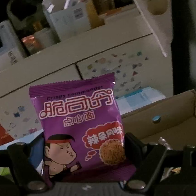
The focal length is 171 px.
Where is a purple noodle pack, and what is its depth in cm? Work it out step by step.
Pixel: (81, 126)
Edge pixels: (44, 139), (122, 125)
Span in the image = √((122 - 44)² + (139 - 125)²) = 79 px
Real span ≈ 6.1 cm
Depth = focal length · real span / span in the image = 171 · 6.1 / 79 = 13.2 cm
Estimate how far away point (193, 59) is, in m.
0.45
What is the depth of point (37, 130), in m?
0.47
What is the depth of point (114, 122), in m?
0.13
